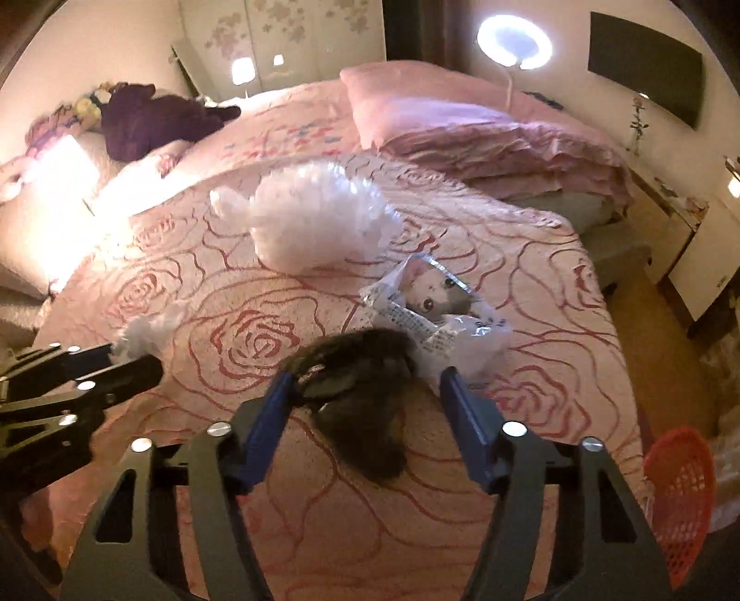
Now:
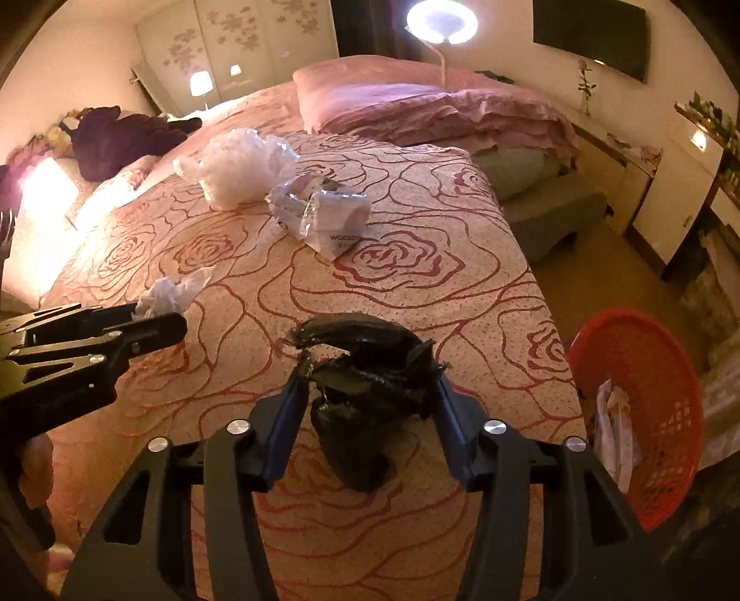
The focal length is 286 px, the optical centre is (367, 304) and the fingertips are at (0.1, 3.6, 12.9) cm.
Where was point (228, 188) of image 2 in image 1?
[290, 248]
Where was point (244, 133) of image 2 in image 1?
[327, 175]
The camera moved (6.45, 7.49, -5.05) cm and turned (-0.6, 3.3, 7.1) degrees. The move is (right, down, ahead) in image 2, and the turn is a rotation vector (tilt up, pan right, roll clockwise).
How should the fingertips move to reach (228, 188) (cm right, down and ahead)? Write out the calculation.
Match in image 1: (290, 248)
Lens distortion: too large to triangulate
Depth by eye ≈ 21.9 cm
Right of the camera ≈ -12.5 cm
Down from the camera ≈ -10.4 cm
Offset = (right, down, depth) − fingertips = (-12.5, -10.4, 21.9) − (0.1, 3.6, 12.9) = (-12.6, -14.0, 9.0) cm
Between the fingers? no
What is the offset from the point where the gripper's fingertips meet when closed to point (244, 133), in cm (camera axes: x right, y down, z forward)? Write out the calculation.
Match in image 1: (327, 175)
Lens distortion: too large to triangulate
Depth by eye ≈ 19.2 cm
Right of the camera ≈ -10.3 cm
Down from the camera ≈ -14.3 cm
Offset = (right, down, depth) − fingertips = (-10.3, -14.3, 19.2) − (0.1, 3.6, 12.9) = (-10.4, -17.9, 6.3) cm
Between the fingers? no
